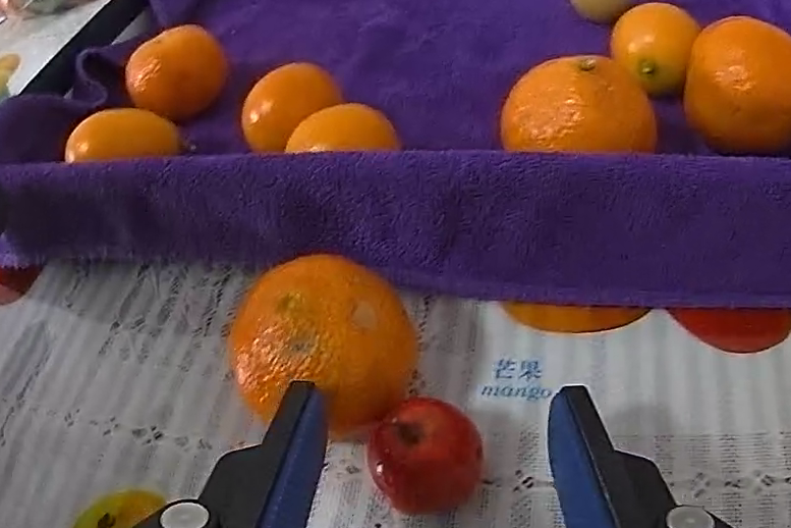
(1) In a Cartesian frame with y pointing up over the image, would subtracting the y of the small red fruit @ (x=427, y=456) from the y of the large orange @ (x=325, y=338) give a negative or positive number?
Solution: positive
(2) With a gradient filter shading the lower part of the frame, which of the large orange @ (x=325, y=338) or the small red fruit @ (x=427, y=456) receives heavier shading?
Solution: the small red fruit
